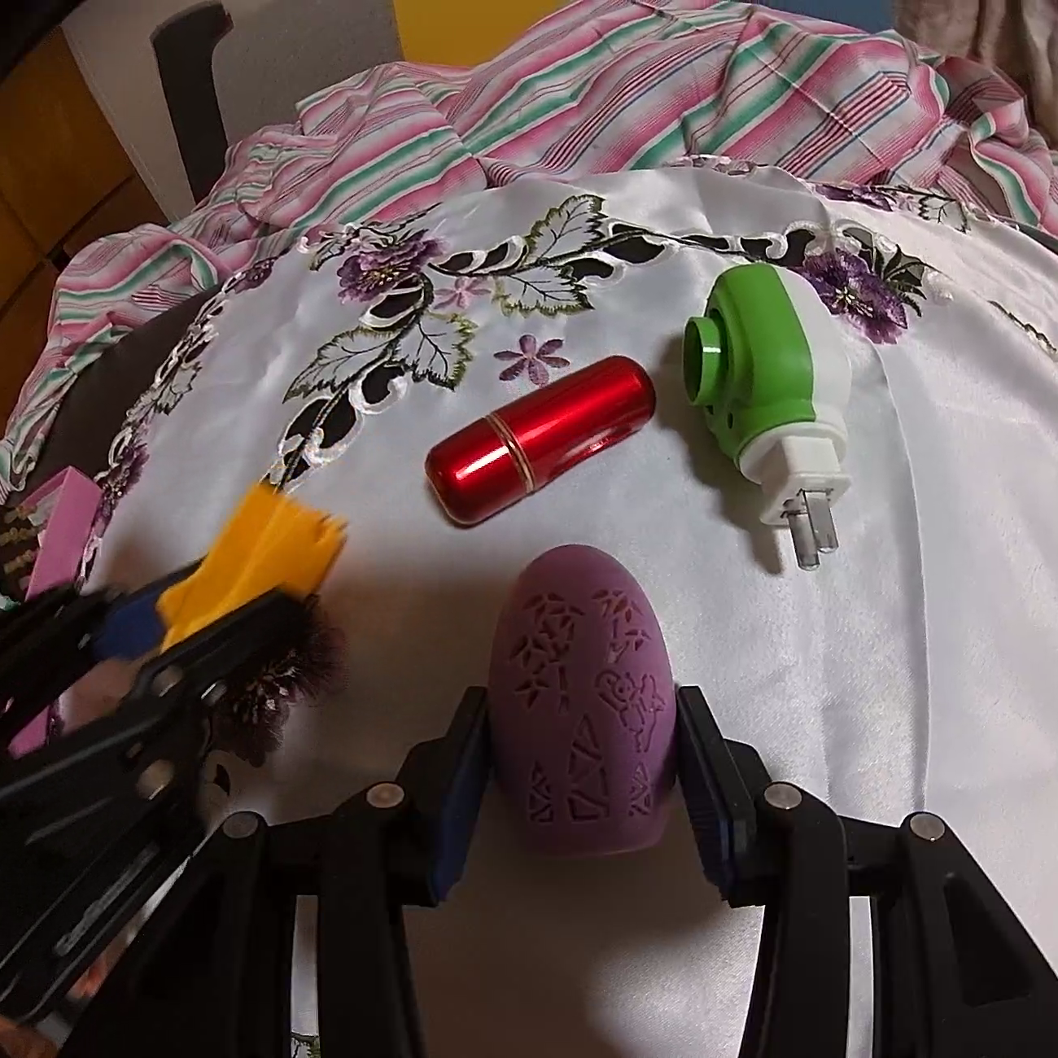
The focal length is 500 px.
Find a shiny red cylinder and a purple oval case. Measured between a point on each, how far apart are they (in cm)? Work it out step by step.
Shiny red cylinder: pixel (509, 453), depth ~ 13.4 cm
Purple oval case: pixel (582, 688), depth ~ 9.9 cm
Difference across the image ~ 5.9 cm
Depth difference = 13.4 - 9.9 = 3.5 cm
Distance = sqrt(difference across the image**2 + depth difference**2) = sqrt(5.9**2 + 3.5**2) = 6.9 cm
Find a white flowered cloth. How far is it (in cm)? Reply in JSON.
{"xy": [1007, 652], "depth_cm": 11.4}
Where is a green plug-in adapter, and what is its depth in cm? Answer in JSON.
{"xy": [767, 369], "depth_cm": 11.1}
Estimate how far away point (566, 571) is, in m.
0.116
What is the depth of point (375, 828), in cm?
6.7
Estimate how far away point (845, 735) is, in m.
0.113
